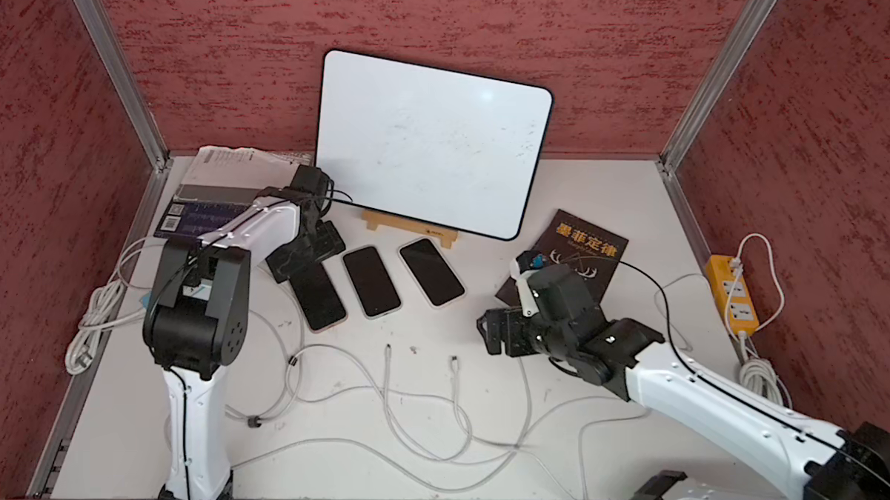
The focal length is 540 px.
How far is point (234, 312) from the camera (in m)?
0.563
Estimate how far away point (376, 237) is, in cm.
108.3
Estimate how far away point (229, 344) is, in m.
0.561
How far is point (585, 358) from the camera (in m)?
0.620
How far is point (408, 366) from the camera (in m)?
0.918
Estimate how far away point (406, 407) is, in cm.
87.3
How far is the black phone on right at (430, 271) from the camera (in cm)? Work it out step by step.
Edges: (409, 241), (452, 301)
True span ≈ 15.0 cm
Span in pixels = sqrt((452 - 409)^2 + (301 - 241)^2) = 74 px
Depth = focal length * true span / span in pixels = 540 * 15.0 / 74 = 109.5 cm
